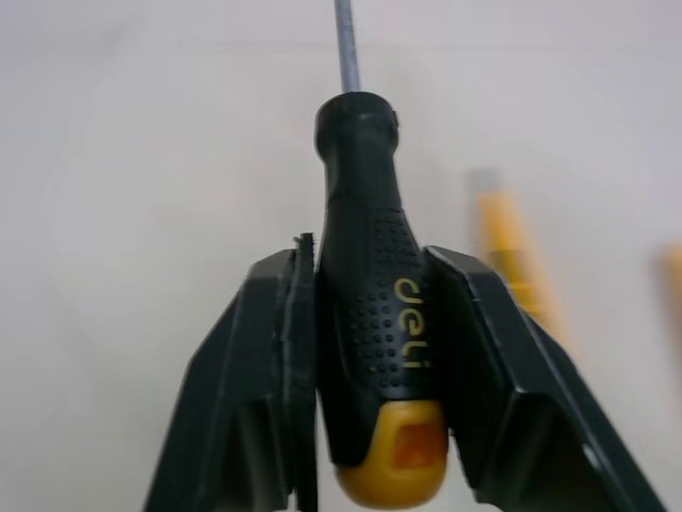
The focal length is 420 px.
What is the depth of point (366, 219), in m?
0.085
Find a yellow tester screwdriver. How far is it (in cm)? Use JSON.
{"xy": [385, 420], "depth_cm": 6.6}
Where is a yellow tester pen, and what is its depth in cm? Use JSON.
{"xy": [505, 248], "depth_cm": 16.7}
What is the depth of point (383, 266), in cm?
7.8
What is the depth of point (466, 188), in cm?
18.3
